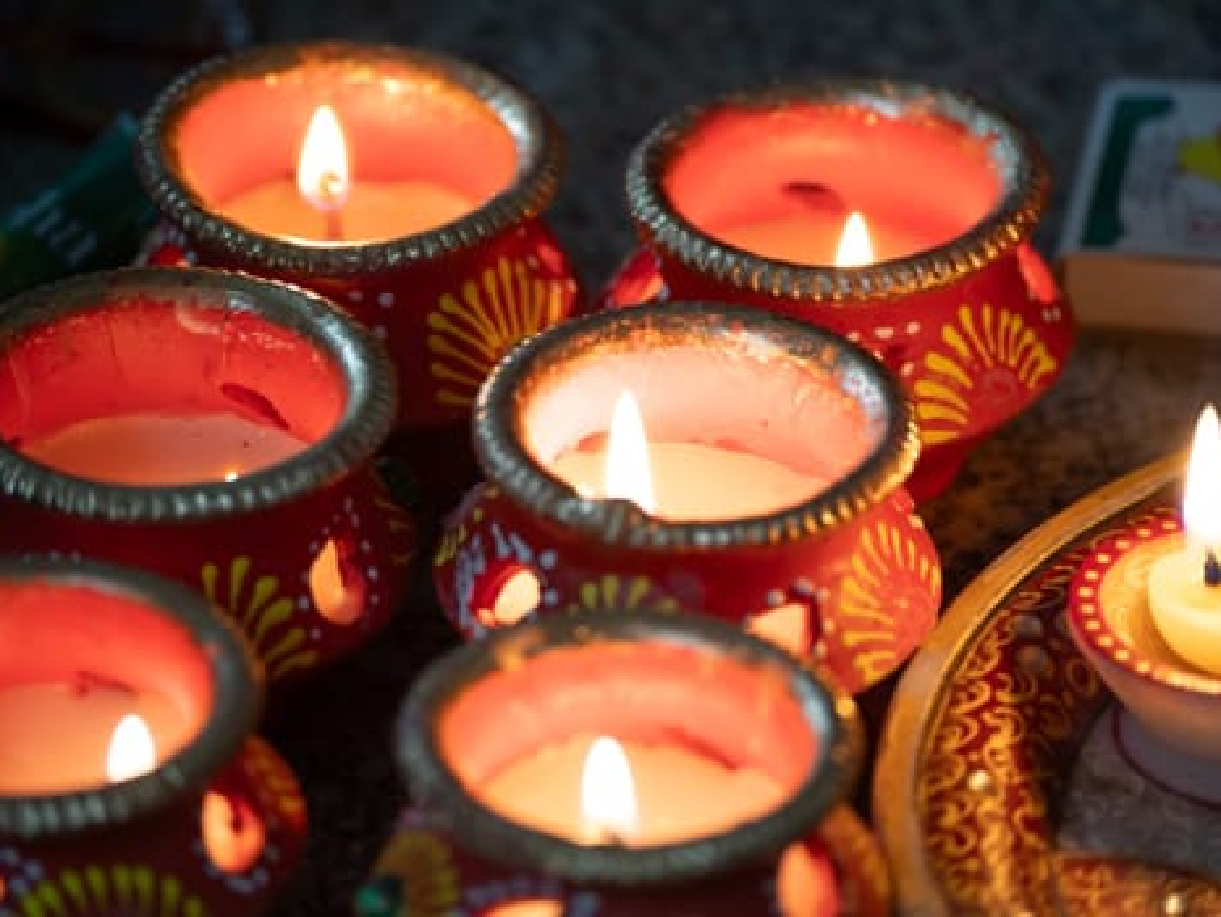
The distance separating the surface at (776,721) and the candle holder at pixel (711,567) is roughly 0.032m.
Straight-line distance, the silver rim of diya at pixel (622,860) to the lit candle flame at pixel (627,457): 0.102m.
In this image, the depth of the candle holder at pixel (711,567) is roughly 0.558m.
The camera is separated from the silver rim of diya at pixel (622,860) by 0.500m.
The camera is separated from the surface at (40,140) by 0.813m.
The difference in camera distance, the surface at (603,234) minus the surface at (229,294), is 0.142m.
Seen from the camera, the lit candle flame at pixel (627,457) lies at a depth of 0.589m.
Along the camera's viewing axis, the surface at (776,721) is 0.534m out.
